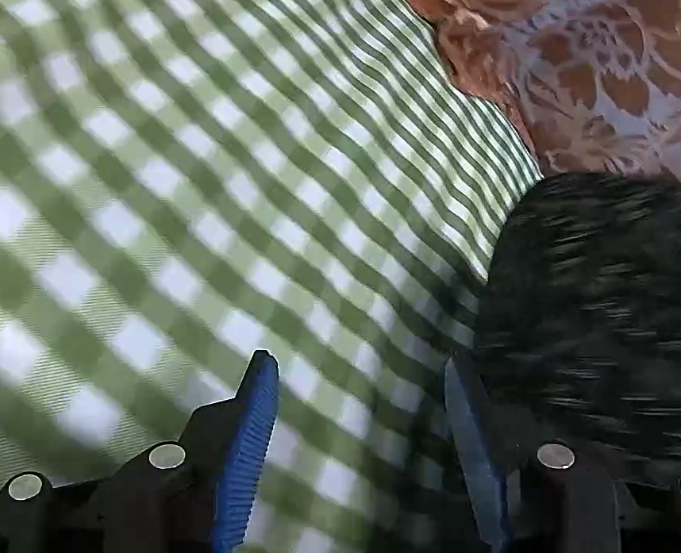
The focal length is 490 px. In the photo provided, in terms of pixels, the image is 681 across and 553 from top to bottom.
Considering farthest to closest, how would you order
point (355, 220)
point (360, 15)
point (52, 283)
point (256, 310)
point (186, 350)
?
point (360, 15)
point (355, 220)
point (256, 310)
point (186, 350)
point (52, 283)

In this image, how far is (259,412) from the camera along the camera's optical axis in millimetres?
104

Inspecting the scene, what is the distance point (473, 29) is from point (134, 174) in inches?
13.99

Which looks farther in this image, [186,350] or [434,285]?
[434,285]

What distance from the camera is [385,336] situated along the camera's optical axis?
227mm

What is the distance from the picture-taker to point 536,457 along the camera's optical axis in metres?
0.077

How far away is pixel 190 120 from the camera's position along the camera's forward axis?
19.0 centimetres

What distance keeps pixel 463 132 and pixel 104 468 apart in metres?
0.348

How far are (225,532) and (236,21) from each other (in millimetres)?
239

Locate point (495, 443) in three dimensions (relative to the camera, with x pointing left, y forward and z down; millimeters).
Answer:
(-28, 85, 32)

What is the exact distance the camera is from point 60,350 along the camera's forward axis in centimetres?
12.3

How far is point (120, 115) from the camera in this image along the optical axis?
163 mm

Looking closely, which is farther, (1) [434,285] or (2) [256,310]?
(1) [434,285]

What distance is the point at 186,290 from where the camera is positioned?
0.530 feet

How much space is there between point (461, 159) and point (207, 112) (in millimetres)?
215

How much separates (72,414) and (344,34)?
0.942ft

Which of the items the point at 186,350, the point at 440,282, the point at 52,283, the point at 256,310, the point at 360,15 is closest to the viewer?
the point at 52,283

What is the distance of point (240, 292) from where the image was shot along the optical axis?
17.8cm

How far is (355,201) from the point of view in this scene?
24.8 centimetres

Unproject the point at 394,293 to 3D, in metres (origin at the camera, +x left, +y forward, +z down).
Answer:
(-0.027, 0.243, 0.009)

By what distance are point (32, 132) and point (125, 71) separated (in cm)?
5.4

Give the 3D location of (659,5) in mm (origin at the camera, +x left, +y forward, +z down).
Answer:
(-320, 359, -268)
